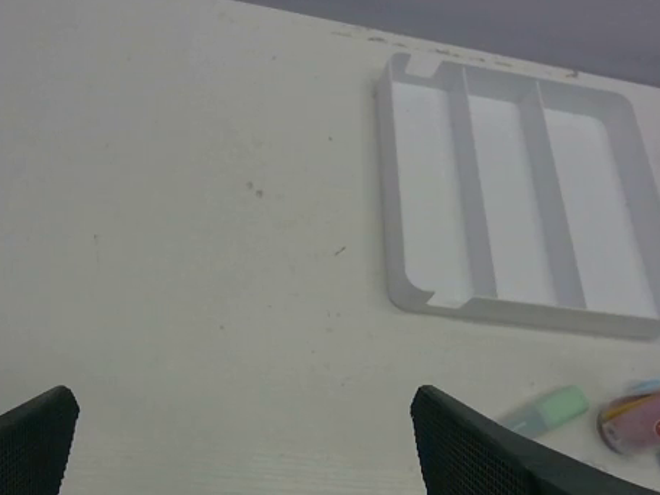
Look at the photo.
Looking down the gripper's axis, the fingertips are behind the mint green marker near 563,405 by 16.9 cm.
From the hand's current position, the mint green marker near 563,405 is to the right.
